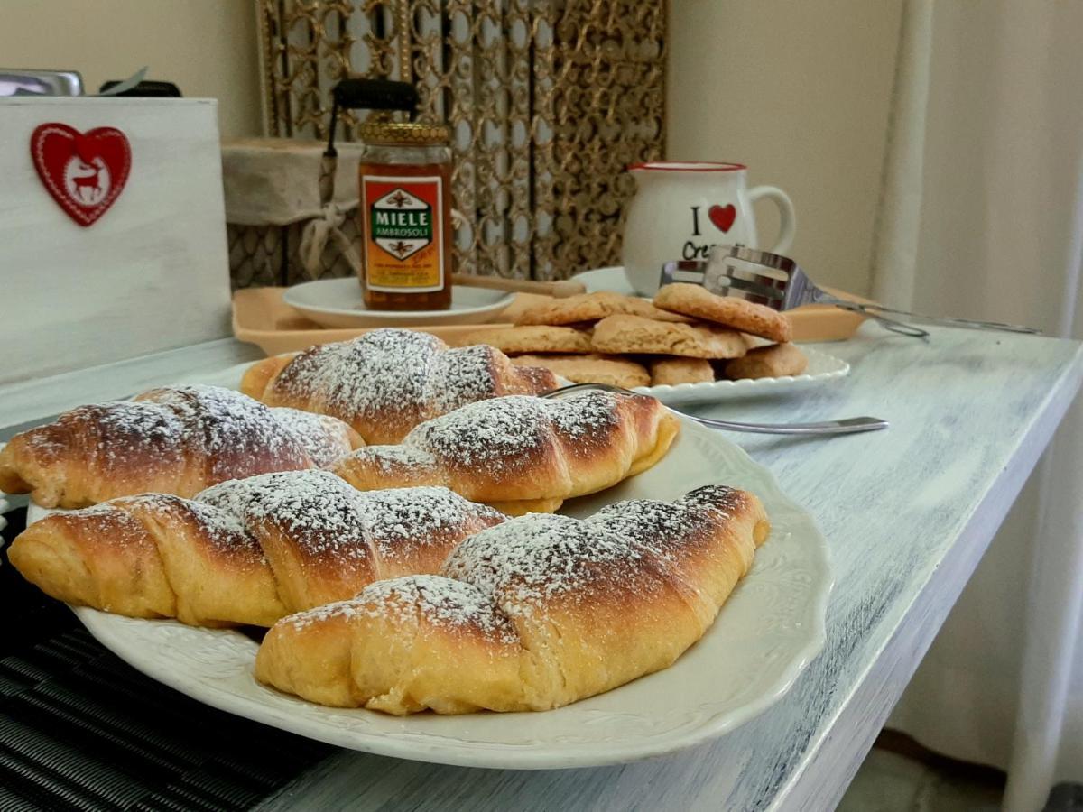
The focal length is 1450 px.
Are the camera and the croissant near 529,611 separated by more than 8.4 in? Yes or no? -> yes
Are the camera and the serving tongs near 797,289 separated by more than 70 in? Yes or no? -> no
Are the camera and the small white saucer near 356,315 separated by more than 20 in? Yes or no? -> yes
Are the camera and the metal spoon separated by more than 10 in? Yes or no? -> yes
